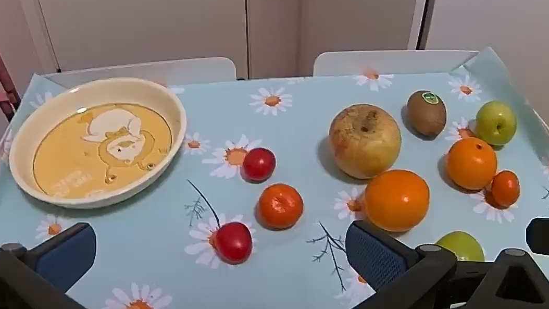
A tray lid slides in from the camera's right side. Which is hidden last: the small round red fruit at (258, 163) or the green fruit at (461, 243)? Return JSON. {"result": "the small round red fruit"}
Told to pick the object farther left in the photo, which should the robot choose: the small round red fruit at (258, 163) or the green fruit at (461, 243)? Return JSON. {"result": "the small round red fruit"}
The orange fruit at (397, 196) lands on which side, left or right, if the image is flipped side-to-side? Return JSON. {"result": "left"}
